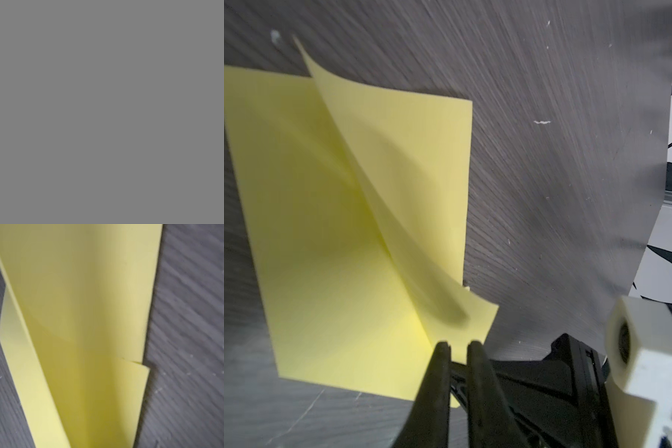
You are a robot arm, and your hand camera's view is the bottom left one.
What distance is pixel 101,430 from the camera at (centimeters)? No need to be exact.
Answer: around 9 cm
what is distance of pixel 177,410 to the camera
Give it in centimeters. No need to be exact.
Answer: around 8 cm
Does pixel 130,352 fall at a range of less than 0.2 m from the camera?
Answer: yes
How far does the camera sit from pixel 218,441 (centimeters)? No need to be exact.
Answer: around 8 cm
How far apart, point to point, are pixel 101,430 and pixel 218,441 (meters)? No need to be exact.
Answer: around 0.04 m
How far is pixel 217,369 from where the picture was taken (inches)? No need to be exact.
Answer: around 3 in
